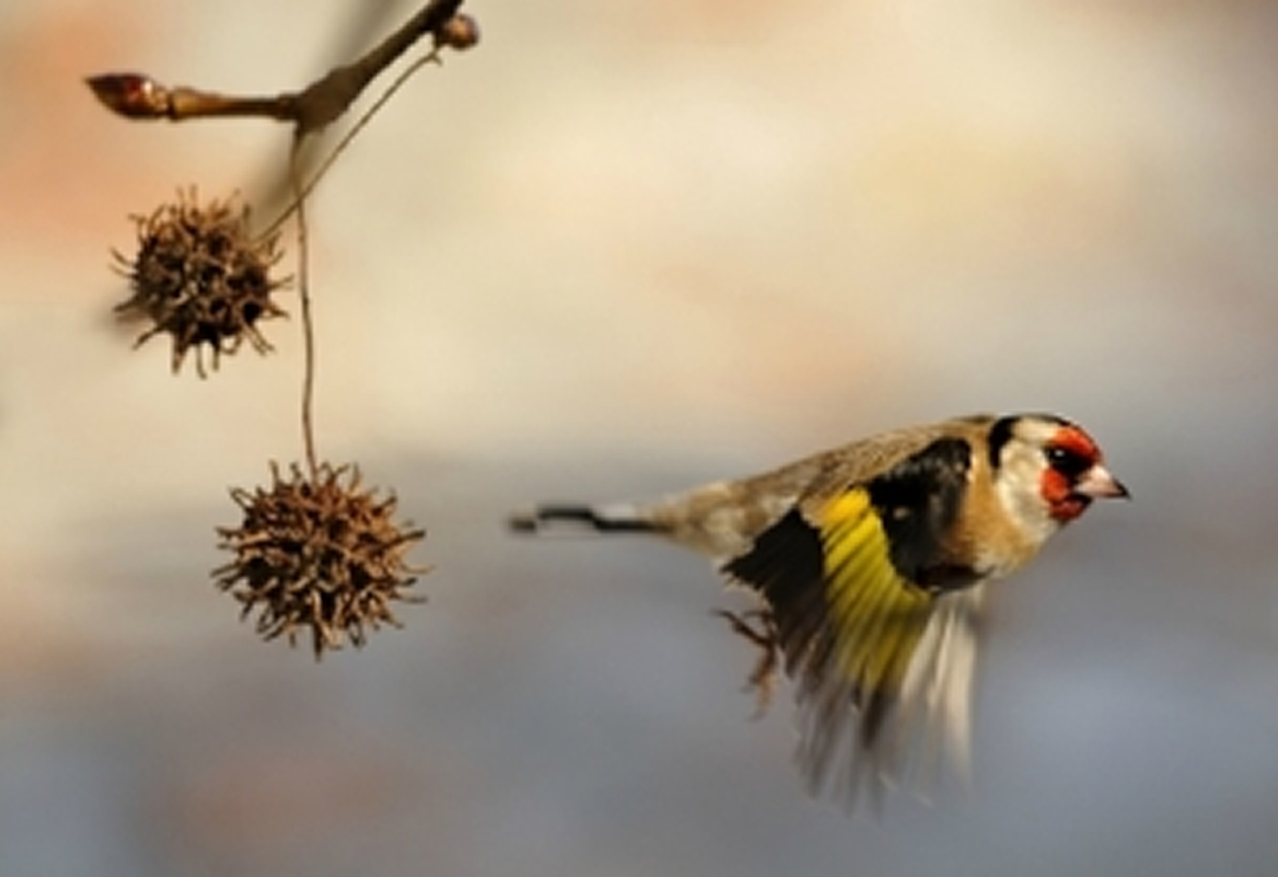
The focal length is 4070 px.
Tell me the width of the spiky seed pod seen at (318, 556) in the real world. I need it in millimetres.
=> Roughly 33 millimetres
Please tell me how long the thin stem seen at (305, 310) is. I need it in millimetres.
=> Roughly 59 millimetres
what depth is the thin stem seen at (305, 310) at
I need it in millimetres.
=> Roughly 706 millimetres
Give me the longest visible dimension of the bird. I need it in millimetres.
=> Roughly 117 millimetres
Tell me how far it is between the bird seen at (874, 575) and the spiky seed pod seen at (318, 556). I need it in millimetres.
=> Roughly 113 millimetres
